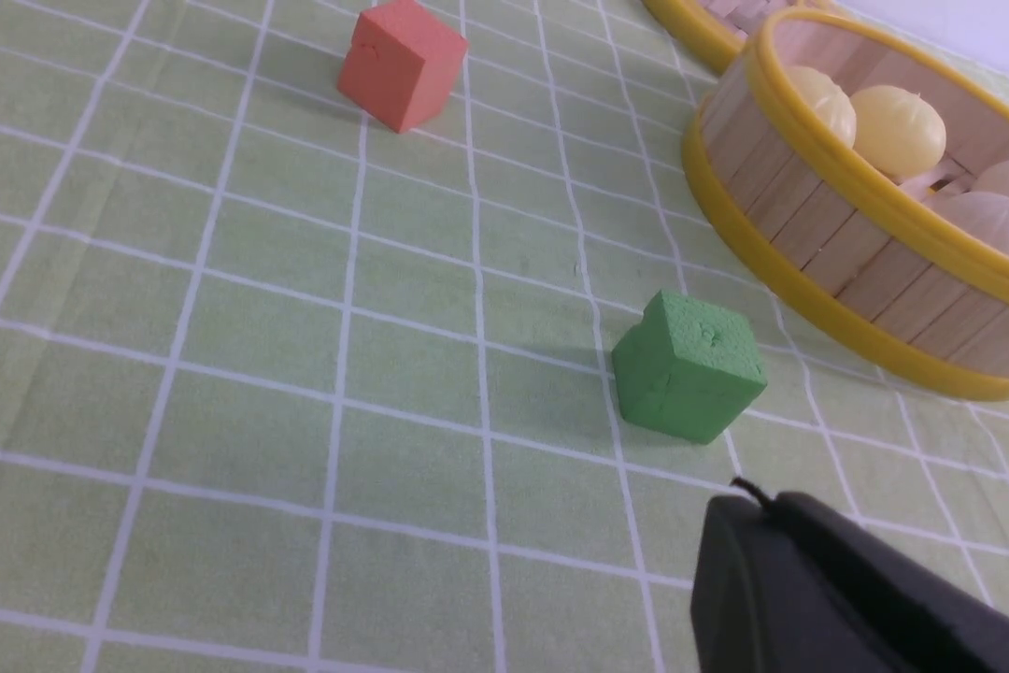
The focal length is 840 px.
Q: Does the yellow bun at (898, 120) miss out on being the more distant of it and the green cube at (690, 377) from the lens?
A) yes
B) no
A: B
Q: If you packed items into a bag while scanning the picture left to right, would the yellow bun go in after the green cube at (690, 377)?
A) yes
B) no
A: A
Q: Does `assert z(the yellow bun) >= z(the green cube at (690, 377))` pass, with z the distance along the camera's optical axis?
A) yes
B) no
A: A
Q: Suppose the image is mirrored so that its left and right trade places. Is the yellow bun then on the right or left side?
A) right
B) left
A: B
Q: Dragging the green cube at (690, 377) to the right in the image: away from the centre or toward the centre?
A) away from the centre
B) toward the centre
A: A
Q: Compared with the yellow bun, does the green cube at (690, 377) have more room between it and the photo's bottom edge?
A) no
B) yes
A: A
